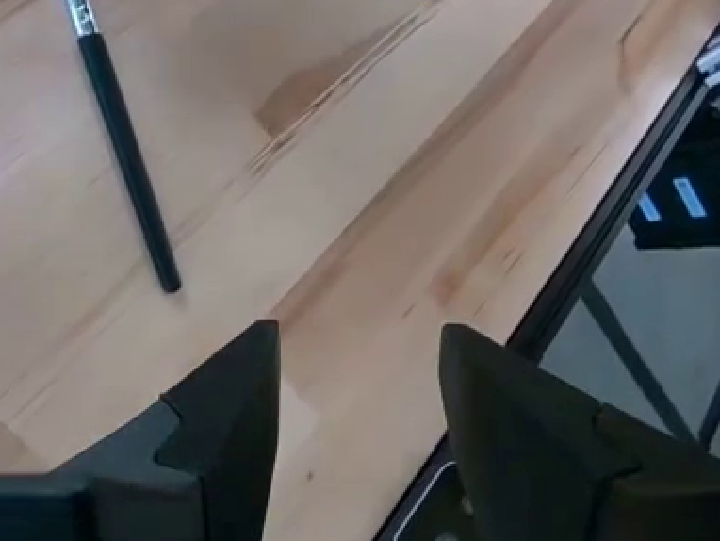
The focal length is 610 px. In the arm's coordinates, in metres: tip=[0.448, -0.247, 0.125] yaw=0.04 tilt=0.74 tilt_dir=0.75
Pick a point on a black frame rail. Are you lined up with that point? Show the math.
Black frame rail: at (651, 168)
Where the gripper would land, going straight down: (158, 337)
Offset right in the picture ≈ 0.262 m
Offset up in the picture ≈ 0.085 m
Picture right, in the arm's axes = (cos(yaw), sin(yaw)) = (cos(0.04), sin(0.04)) = (0.999, 0.040)
Picture up, in the arm's axes = (-sin(yaw), cos(yaw)) = (-0.040, 0.999)
Move = offset right * picture right + offset up * picture up = 0.262 * (0.999, 0.040) + 0.085 * (-0.040, 0.999) = (0.258, 0.095) m
Target = tip + move = (0.448, -0.247) + (0.258, 0.095) = (0.706, -0.152) m
Distance to move = sqrt(0.258^2 + 0.095^2) = 0.275 m
Lined up (within 0.02 m)? 0.275 >= 0.02, so no
